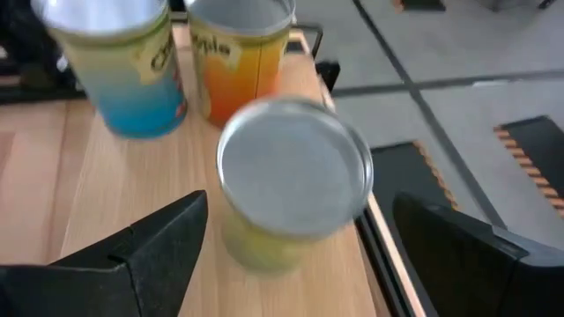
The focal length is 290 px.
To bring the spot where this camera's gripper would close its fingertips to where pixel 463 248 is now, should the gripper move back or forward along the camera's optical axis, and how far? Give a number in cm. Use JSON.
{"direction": "back", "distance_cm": 3.7}

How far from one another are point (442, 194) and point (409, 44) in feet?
3.874

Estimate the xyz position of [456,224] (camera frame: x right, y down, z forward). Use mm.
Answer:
(47, 18, 76)

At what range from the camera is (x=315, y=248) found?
0.661 ft

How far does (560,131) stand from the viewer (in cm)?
176.4

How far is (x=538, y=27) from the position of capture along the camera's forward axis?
2413mm

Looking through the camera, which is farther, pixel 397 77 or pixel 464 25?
pixel 464 25

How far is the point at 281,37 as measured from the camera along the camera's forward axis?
17.1cm

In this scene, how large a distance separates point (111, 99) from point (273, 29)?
0.371ft

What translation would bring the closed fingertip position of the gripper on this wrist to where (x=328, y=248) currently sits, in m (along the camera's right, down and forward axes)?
(0.024, 0.045, 0.093)

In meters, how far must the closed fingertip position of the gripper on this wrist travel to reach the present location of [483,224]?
0.055

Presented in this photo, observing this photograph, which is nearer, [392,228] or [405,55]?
[392,228]

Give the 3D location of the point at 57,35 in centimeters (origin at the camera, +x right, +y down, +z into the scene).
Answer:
(-11.4, -6.3, 14.6)

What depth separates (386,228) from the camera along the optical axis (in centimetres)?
36.6

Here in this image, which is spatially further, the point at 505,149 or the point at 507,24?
the point at 507,24

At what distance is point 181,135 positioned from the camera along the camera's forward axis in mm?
232

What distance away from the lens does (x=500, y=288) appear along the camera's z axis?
62mm

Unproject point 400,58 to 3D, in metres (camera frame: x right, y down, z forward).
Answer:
(0.812, -0.674, 1.916)

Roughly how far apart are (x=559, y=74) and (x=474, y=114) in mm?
1002

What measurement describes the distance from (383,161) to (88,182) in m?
1.377

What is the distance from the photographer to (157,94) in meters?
0.194

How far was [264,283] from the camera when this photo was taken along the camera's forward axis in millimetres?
185

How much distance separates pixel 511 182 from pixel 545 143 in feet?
1.508

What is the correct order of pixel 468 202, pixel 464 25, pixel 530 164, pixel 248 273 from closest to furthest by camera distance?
1. pixel 248 273
2. pixel 468 202
3. pixel 530 164
4. pixel 464 25

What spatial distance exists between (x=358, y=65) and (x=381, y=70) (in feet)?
0.497

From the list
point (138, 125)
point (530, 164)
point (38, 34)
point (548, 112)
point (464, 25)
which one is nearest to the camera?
point (138, 125)

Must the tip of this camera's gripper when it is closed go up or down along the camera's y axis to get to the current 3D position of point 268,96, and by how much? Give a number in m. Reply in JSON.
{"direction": "up", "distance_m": 0.066}
